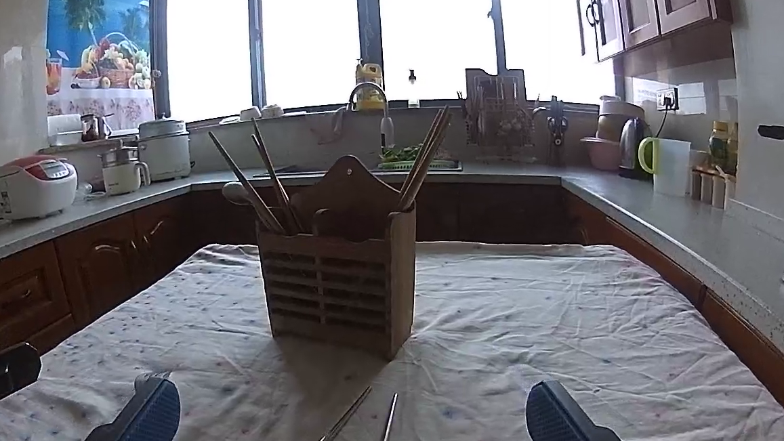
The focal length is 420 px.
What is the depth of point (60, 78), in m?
1.51
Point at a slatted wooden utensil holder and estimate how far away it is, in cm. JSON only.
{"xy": [339, 285], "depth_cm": 39.3}
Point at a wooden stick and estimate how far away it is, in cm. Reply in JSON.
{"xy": [264, 212], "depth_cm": 40.9}
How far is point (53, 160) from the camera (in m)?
1.16
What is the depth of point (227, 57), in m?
2.19
